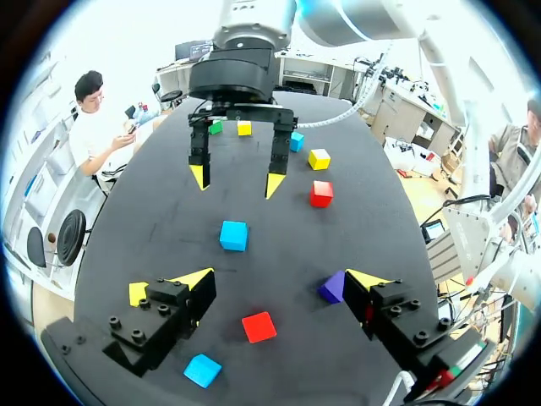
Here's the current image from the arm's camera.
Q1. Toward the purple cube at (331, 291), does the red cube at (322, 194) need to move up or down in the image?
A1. down

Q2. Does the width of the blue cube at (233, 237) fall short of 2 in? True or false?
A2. True

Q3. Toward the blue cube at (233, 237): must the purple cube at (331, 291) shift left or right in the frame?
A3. left

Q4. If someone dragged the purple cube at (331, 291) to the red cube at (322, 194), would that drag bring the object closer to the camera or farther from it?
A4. farther

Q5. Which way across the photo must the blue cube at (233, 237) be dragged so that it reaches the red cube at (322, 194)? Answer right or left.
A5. right

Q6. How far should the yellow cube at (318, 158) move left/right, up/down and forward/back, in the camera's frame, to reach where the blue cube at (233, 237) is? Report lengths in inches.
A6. 5.1 to the left, 5.1 down, 4.0 back

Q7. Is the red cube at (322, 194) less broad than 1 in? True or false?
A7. False

